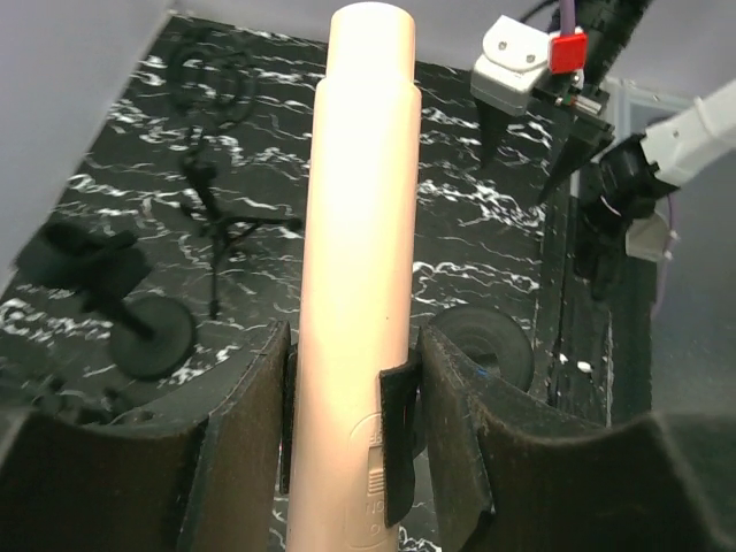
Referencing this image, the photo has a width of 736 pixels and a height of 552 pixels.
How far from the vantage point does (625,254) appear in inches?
25.34

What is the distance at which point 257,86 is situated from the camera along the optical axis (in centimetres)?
75.1

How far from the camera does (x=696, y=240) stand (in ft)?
2.15

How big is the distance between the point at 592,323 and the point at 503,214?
0.646 feet

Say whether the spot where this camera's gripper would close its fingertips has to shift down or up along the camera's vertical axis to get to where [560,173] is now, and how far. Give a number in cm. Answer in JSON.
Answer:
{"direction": "up", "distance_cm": 10.9}

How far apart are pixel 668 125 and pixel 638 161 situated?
47 mm

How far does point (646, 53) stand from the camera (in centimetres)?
72.5

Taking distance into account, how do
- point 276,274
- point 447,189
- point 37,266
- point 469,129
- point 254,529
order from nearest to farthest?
point 254,529 < point 37,266 < point 276,274 < point 447,189 < point 469,129

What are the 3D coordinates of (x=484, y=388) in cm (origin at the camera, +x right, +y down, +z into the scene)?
(2.5, 2.2, 9.1)

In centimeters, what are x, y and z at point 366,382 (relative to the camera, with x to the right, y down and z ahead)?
(0.2, 2.7, 12.1)

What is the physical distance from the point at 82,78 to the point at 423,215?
547 millimetres

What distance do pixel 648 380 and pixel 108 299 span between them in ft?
2.09

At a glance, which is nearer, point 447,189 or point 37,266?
point 37,266

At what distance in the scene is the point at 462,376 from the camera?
0.10 m

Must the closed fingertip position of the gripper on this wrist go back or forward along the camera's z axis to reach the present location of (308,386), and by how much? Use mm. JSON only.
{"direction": "back", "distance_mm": 24}

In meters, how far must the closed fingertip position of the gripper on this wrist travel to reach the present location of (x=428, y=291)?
0.48

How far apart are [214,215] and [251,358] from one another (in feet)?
1.54

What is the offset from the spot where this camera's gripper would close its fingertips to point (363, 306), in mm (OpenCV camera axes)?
(3, -11, -28)

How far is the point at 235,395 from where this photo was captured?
0.282ft

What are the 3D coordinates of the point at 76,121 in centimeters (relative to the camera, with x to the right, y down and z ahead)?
(-42.5, -23.8, 66.8)

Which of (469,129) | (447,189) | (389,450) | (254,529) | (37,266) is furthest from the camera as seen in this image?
(469,129)

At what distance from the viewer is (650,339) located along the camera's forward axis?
59.7 centimetres

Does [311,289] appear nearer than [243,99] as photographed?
Yes

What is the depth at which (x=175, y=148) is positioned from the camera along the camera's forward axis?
0.70 metres

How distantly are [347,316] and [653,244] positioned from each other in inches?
27.11

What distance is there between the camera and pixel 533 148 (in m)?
0.72
